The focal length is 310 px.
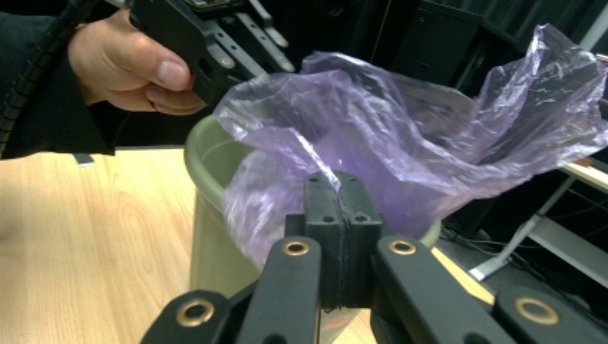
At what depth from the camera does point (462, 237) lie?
192.5 centimetres

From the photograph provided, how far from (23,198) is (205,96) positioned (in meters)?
0.358

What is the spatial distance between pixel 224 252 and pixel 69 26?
0.581 feet

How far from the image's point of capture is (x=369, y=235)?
0.259ft

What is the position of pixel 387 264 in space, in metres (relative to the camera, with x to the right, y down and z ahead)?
(0.018, 0.020, 0.066)

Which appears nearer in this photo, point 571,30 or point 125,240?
point 125,240

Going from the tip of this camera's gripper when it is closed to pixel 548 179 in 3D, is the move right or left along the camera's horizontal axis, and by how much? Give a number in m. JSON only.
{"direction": "right", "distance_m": 1.274}

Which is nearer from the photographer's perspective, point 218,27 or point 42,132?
point 218,27

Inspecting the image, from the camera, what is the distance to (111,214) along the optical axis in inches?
15.86

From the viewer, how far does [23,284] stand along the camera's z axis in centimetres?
29.7

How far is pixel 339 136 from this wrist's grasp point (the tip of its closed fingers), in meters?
0.034

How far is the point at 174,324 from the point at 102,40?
7.89 inches

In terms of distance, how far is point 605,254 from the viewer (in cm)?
152.7

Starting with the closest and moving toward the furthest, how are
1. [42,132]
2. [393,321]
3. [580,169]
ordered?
[393,321] < [42,132] < [580,169]

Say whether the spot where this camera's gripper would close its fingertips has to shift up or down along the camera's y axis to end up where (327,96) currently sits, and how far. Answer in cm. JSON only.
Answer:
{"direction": "up", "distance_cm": 4.0}

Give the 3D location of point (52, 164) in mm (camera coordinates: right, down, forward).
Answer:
(-364, -11, 448)

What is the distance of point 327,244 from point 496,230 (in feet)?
7.152

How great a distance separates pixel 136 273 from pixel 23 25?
0.826 feet

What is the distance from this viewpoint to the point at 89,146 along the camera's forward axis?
25.4 cm

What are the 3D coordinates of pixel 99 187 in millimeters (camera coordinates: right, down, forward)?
(-289, 21, 440)

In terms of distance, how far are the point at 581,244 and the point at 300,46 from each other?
1.739 meters

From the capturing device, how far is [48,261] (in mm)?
324

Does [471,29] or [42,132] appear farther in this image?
[471,29]

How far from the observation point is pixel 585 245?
157.1 cm

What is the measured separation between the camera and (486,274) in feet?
5.436

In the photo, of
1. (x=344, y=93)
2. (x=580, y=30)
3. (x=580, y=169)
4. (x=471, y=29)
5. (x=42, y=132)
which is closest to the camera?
(x=344, y=93)

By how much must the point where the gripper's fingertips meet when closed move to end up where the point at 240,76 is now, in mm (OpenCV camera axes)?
(-44, -60, 62)
